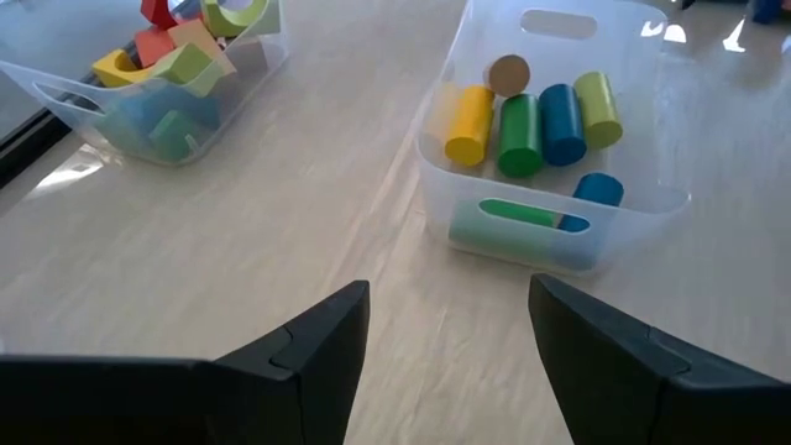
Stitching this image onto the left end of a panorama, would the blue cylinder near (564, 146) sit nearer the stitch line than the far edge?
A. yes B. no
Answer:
A.
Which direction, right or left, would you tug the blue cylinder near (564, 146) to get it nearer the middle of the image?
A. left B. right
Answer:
A.
